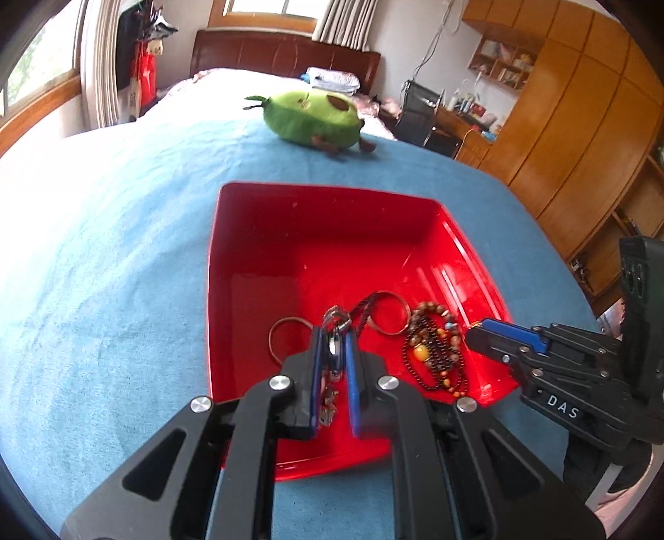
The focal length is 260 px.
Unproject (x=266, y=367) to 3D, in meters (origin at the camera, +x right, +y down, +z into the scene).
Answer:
(-0.052, 0.074, 0.185)

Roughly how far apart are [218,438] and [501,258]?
18.45 inches

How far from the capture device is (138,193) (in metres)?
0.256

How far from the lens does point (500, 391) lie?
169 millimetres

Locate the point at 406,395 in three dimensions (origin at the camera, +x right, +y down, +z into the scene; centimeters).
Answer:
(2.3, 3.8, 7.0)

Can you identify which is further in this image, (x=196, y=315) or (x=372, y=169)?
(x=372, y=169)

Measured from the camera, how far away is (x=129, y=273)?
19.2cm

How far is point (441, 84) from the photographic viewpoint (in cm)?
210.8

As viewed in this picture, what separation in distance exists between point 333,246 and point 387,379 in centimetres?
21.7

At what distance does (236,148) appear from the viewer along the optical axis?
14.36 inches

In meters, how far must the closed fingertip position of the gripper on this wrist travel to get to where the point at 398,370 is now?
0.115

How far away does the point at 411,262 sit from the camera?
0.306m

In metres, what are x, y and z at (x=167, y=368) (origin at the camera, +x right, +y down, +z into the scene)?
(-0.129, 0.074, 0.158)

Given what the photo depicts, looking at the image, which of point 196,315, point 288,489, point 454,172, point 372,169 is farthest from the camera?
point 454,172

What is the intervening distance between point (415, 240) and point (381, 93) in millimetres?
2671

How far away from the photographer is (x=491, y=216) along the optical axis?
0.477 metres

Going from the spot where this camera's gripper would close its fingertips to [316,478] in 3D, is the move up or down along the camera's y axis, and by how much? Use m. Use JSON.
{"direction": "down", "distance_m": 0.115}

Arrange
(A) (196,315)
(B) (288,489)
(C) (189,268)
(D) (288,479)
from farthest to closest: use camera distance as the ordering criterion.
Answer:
(C) (189,268)
(A) (196,315)
(B) (288,489)
(D) (288,479)

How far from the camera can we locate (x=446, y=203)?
43.2 cm

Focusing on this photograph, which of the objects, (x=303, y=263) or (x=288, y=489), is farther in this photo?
(x=303, y=263)

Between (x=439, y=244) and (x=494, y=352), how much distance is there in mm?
183

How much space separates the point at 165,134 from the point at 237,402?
20.27 inches

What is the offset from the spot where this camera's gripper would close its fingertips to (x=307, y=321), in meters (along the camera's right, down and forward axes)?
(-0.022, 0.008, 0.092)

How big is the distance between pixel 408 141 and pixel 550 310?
2.101 m

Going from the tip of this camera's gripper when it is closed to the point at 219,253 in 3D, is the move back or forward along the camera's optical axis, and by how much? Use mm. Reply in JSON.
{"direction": "forward", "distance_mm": 52}

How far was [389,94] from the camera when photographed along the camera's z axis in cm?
221.1

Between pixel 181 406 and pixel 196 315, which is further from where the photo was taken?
pixel 196 315
